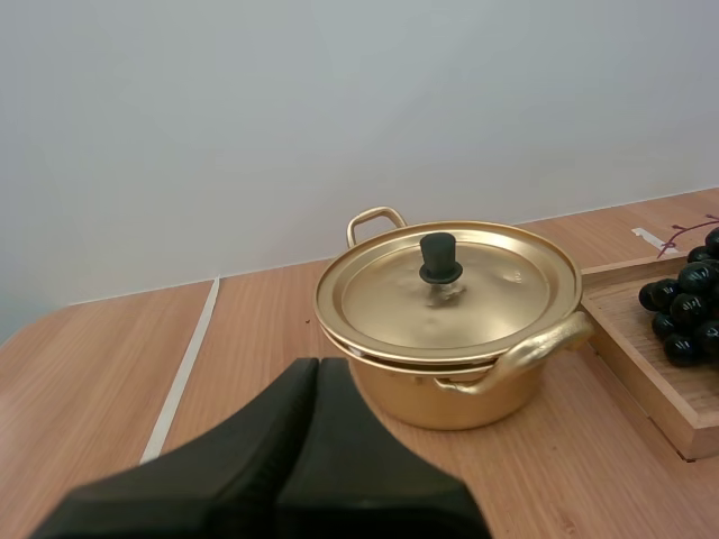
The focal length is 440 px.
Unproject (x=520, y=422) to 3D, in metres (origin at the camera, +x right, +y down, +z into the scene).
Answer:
(0.095, 0.098, 0.267)

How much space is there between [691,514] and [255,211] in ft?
1.359

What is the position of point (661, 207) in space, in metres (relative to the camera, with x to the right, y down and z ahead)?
(0.325, -0.061, 0.477)

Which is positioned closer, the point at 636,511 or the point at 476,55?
the point at 636,511

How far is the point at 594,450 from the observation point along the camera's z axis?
0.243m

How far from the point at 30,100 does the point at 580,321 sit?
0.474 meters

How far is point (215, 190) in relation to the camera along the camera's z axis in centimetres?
45.1

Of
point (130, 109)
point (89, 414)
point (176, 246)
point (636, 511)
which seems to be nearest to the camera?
point (636, 511)

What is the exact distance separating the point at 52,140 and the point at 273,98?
0.213 meters

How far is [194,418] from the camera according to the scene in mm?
314

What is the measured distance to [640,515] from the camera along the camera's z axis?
21.0cm

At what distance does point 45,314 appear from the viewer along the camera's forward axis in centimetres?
48.9

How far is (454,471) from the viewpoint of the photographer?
246 millimetres

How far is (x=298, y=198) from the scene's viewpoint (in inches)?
18.25

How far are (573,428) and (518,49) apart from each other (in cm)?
33.6

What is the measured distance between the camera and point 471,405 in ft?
0.809

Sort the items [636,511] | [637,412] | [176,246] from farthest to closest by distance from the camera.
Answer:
[176,246]
[637,412]
[636,511]

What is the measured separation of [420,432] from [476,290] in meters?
0.096

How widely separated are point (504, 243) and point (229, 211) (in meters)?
0.287

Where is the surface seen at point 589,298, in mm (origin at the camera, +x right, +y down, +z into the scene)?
(178, 28, 346)

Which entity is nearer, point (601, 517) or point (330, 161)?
point (601, 517)

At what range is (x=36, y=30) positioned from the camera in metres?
0.362

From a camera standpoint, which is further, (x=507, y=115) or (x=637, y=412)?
(x=507, y=115)
